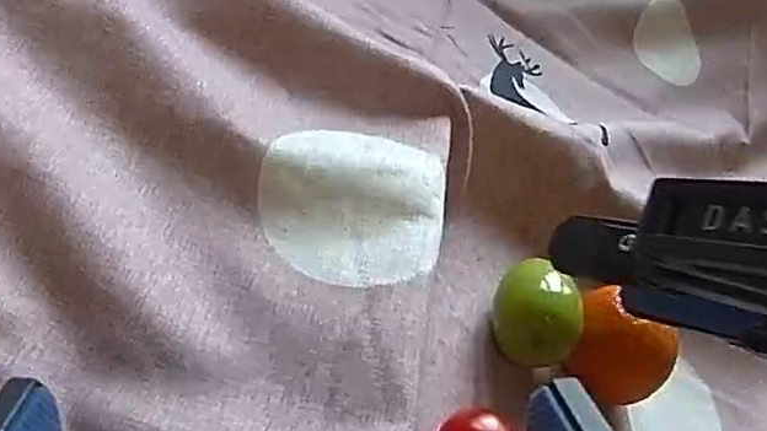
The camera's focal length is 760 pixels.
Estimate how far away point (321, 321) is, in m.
0.21
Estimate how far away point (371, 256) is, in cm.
22.9
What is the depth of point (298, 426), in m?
0.19
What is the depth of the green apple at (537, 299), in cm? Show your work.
Physical size ~ 3.9 cm
Endpoints: (537, 258), (537, 366)
Size in pixels = 366 - 258 = 108 px
Depth = focal length * physical size / size in pixels = 760 * 3.9 / 108 = 27.4 cm
